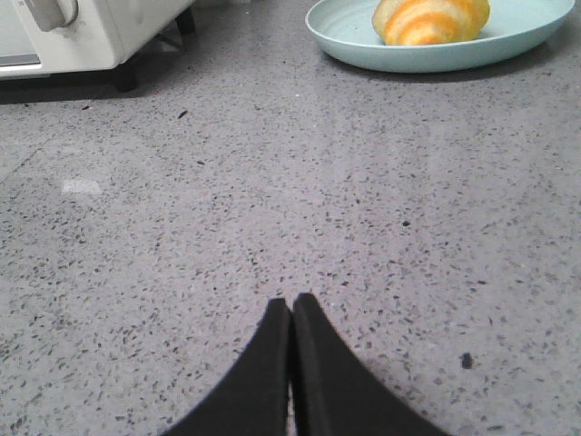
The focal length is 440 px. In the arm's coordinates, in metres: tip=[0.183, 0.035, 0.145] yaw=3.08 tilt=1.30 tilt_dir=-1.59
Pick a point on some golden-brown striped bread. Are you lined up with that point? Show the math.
Golden-brown striped bread: pixel (432, 20)
Going straight down, the gripper lands at: (315, 408)
Offset right in the image ≈ 0.099 m
Offset up in the image ≈ 0.242 m
Image right, in the arm's axes = (cos(yaw), sin(yaw)) = (cos(3.08), sin(3.08)) = (-0.998, 0.062)
Image up, in the arm's axes = (-sin(yaw), cos(yaw)) = (-0.062, -0.998)
Move = offset right × image right + offset up × image up = 0.099 × (-0.998, 0.062) + 0.242 × (-0.062, -0.998) = (-0.114, -0.235) m
New position = tip + move = (0.183, 0.035) + (-0.114, -0.235) = (0.069, -0.200) m
Length of the move = √((-0.114)² + (-0.235)²) = 0.261 m
Lined up (within 0.02 m)? 0.261 ≥ 0.02, so no
